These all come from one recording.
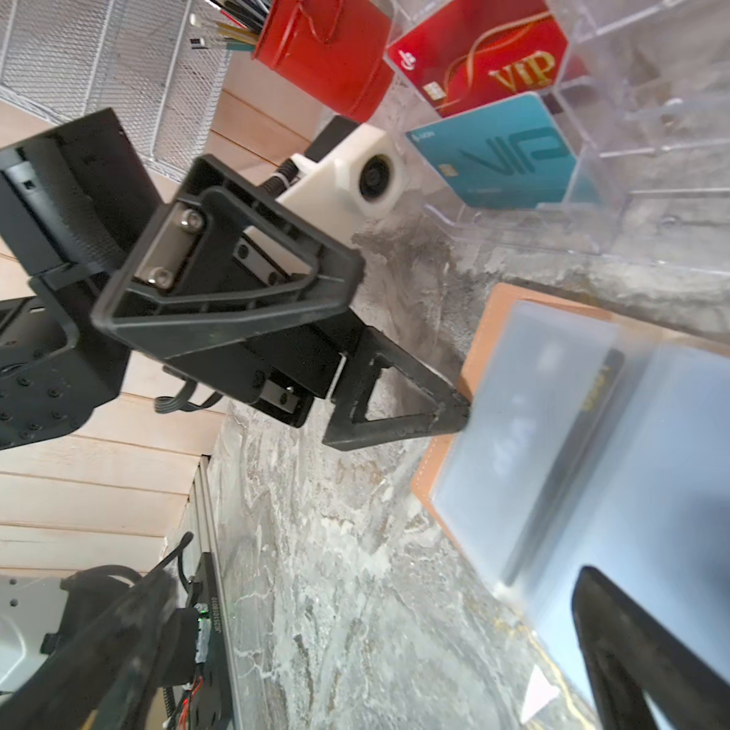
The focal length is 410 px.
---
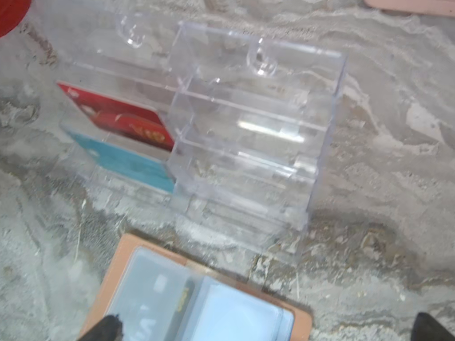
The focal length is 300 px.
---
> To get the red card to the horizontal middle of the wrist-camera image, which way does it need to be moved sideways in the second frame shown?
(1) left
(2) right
(2)
